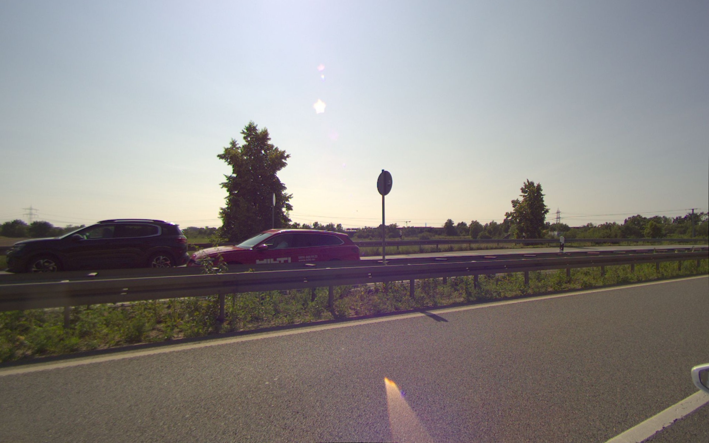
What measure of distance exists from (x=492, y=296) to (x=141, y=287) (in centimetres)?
643

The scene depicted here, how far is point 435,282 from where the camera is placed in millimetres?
9155

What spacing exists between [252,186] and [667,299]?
18.6 meters

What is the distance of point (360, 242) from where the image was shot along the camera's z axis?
434 inches

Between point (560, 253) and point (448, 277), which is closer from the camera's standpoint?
point (448, 277)

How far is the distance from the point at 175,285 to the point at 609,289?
948 cm

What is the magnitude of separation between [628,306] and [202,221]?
1144 centimetres

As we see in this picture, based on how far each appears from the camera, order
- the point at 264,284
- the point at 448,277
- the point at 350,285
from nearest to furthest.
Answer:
the point at 264,284 < the point at 350,285 < the point at 448,277

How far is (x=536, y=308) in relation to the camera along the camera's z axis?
662cm

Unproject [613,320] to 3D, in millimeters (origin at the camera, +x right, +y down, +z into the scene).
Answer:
(4214, 1512, 5965)

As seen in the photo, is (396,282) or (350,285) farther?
(396,282)

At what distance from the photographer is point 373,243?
1130 cm

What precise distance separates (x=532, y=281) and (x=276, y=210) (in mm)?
14834

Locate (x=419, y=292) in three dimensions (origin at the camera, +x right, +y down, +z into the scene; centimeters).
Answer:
(141, 149, 825)

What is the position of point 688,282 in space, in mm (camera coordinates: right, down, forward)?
(9340, 1572, 10255)

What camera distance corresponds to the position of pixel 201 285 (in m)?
5.45

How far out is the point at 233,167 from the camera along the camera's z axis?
2154cm

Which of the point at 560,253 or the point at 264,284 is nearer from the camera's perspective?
the point at 264,284

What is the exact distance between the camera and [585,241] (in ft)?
122

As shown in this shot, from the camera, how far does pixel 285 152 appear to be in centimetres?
2131

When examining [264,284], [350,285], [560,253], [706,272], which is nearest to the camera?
[264,284]

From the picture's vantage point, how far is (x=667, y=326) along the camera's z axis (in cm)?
553

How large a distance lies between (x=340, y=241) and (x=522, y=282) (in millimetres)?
5165
